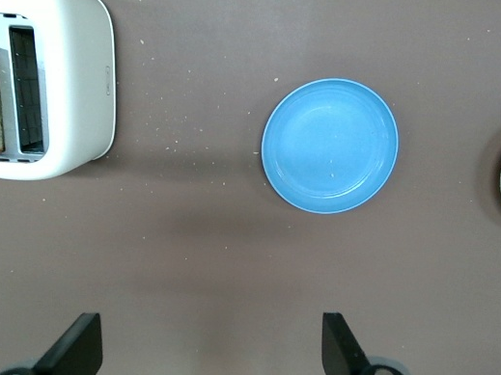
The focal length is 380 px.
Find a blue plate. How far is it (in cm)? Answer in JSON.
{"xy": [331, 136], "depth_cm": 55.1}
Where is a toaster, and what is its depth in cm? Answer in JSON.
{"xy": [50, 28], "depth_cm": 36.9}
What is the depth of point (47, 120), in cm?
39.5
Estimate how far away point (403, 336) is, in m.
0.65
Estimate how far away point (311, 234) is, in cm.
60.0
